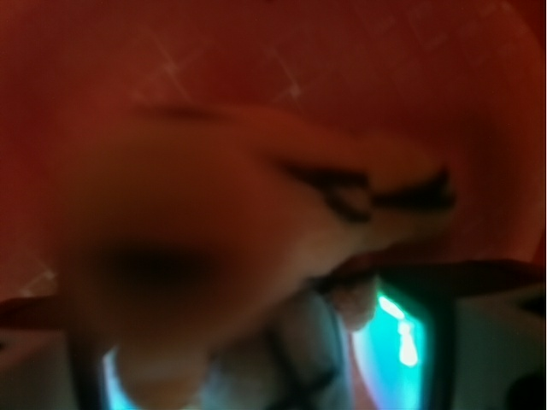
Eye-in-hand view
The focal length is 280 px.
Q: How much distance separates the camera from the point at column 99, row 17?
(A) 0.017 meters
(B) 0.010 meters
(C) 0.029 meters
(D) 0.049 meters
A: (D)
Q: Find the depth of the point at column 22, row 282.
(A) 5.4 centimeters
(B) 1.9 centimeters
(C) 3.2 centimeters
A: (A)
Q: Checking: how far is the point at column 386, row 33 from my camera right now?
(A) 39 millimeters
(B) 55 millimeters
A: (B)
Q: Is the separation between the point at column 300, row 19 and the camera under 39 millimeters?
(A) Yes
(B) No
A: (B)
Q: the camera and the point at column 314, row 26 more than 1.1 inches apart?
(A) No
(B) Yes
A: (B)
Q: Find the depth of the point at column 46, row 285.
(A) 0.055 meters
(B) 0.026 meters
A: (A)
